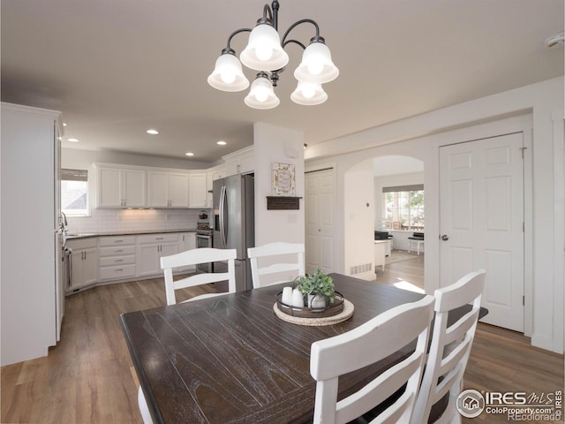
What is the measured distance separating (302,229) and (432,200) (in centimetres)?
175

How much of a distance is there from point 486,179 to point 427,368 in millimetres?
2979

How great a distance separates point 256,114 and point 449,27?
6.86 ft

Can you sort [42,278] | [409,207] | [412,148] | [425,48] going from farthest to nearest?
[409,207] > [412,148] > [42,278] > [425,48]

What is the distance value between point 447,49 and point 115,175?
5.29 m

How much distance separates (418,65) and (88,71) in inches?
109

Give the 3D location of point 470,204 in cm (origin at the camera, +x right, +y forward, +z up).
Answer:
(222, 317, 9)

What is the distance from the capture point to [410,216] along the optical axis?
898 centimetres

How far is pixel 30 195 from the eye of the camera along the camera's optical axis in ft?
7.66

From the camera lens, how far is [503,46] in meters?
1.97

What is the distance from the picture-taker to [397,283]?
4668 millimetres

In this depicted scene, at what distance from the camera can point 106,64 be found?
2.18m

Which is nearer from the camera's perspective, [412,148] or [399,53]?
[399,53]

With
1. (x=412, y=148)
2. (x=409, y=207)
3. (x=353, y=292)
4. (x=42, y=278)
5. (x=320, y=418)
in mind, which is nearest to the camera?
(x=320, y=418)

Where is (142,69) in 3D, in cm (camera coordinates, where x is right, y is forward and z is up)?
(-117, 225, 119)

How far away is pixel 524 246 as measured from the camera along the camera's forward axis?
9.10 feet

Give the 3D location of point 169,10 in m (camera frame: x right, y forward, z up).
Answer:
(-0.67, 1.59, 1.19)

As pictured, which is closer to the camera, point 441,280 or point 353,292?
point 353,292

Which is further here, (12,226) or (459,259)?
(459,259)

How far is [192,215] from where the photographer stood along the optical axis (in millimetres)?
6223

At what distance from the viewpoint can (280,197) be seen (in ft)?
12.0

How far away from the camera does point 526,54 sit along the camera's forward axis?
2080mm

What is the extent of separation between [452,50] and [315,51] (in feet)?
4.89
